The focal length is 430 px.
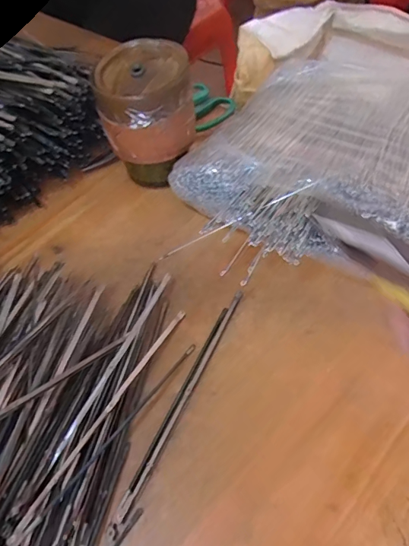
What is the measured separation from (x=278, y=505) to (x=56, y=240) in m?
0.287

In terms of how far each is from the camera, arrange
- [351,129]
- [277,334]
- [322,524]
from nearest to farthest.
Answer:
[322,524] → [277,334] → [351,129]

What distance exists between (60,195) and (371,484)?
373 mm

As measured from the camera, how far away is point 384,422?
0.276 m

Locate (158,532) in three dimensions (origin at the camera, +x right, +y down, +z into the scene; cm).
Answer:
(-2.7, 15.4, 25.5)

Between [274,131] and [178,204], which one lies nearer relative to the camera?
[274,131]

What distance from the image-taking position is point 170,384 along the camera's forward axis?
0.309m

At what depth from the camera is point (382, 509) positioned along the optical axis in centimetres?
25.2

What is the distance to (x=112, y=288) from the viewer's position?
361 mm

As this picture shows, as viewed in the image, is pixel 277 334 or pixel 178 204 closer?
pixel 277 334

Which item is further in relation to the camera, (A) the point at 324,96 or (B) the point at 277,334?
(A) the point at 324,96

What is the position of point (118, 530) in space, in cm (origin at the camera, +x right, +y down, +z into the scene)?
(-5.2, 15.4, 25.7)

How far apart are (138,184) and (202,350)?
7.73 inches

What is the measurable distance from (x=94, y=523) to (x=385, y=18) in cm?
56.3

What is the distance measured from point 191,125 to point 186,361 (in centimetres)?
21.4

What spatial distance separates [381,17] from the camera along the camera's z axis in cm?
49.0

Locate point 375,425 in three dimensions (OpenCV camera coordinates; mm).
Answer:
(109, 98, 276)

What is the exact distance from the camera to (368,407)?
28.3 cm

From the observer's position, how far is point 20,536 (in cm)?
23.6

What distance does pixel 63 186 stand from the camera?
0.449 meters

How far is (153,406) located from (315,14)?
0.492 metres

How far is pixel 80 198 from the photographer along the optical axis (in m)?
0.436

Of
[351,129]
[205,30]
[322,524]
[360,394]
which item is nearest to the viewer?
[322,524]
